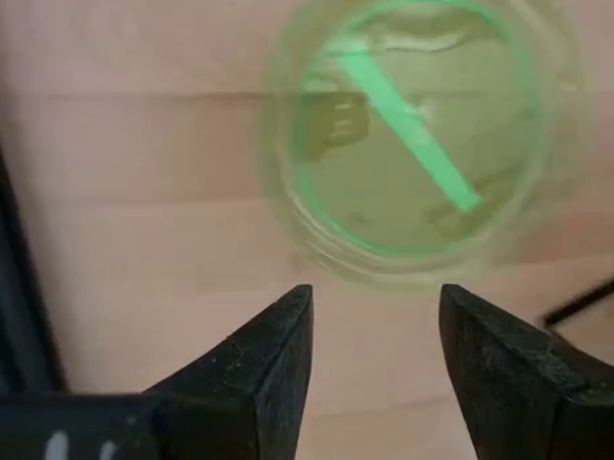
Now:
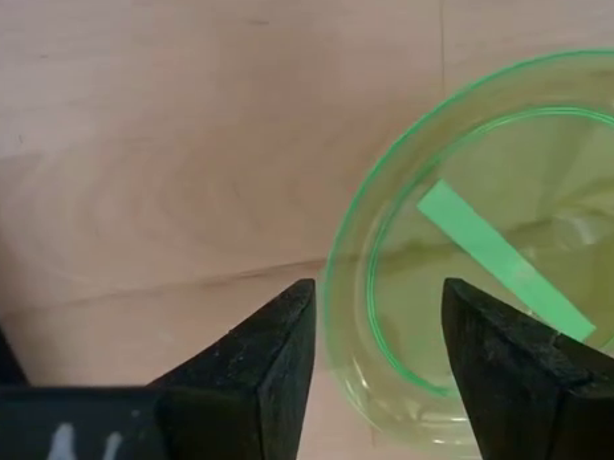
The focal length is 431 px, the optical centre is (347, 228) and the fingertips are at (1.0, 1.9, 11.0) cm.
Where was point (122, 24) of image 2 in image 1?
out of view
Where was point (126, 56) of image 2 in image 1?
out of view
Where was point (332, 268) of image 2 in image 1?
[265, 106]
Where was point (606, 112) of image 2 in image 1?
[487, 9]
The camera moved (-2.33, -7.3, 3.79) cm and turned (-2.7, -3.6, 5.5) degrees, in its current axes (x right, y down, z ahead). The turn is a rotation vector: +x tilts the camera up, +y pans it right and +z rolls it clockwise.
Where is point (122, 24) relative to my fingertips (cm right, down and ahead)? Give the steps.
Same point in image 1: out of view, so can't triangulate
Depth by eye ≈ 10.8 cm
Right of the camera = (x - centre x) × depth / focal length = (122 - 347) × 10.8 / 431 = -5.6 cm
Down from the camera = (y - centre y) × depth / focal length = (24 - 228) × 10.8 / 431 = -5.1 cm
Offset = (right, down, depth) - fingertips = (-5.6, -5.1, 10.8) - (1.0, 1.9, 11.0) = (-6.6, -7.0, -0.2) cm
If I closed now, would that point be between the fingertips? no
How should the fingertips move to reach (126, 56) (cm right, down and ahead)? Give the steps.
Same point in image 1: out of view, so can't triangulate
Depth by eye ≈ 11.1 cm
Right of the camera = (x - centre x) × depth / focal length = (126 - 347) × 11.1 / 431 = -5.7 cm
Down from the camera = (y - centre y) × depth / focal length = (56 - 228) × 11.1 / 431 = -4.4 cm
Offset = (right, down, depth) - fingertips = (-5.7, -4.4, 11.1) - (1.0, 1.9, 11.0) = (-6.7, -6.3, 0.1) cm
If I closed now, would that point be between the fingertips? no
